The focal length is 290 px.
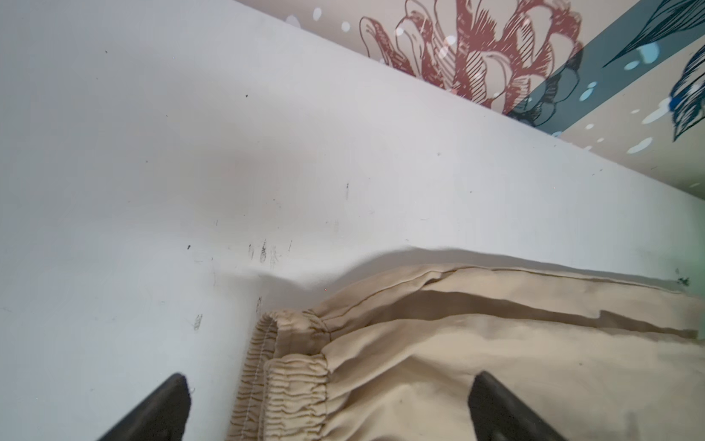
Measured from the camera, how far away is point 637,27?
0.965 ft

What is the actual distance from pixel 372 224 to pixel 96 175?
20.8 cm

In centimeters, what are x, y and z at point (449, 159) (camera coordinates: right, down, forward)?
(10.0, -6.0, 31.4)

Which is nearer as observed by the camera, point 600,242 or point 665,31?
point 665,31

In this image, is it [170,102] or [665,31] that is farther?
[665,31]

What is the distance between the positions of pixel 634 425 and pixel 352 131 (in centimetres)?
38.4

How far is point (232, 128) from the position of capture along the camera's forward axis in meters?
0.229

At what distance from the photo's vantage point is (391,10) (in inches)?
11.24

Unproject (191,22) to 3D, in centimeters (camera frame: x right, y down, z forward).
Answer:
(-14.1, -16.1, 24.0)

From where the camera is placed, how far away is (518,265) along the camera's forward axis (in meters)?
0.311

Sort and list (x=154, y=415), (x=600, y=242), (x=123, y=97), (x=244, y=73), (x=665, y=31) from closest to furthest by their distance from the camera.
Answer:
(x=154, y=415) → (x=123, y=97) → (x=244, y=73) → (x=665, y=31) → (x=600, y=242)

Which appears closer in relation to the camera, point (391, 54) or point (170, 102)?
point (170, 102)

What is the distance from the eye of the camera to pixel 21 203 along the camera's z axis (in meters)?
0.162

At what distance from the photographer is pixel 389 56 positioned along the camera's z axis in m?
0.326

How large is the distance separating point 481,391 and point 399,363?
4.44 inches

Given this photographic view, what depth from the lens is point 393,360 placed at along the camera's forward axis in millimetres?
185

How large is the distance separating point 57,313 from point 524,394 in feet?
1.135

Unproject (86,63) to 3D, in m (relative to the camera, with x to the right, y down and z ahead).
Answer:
(-0.198, -0.109, 0.198)

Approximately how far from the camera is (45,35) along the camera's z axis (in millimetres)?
192

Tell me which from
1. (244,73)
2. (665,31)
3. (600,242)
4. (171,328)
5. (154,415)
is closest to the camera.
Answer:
(154,415)

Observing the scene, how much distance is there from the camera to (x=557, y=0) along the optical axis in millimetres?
276

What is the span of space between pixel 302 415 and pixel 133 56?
10.65 inches

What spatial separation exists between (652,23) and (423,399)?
375 millimetres
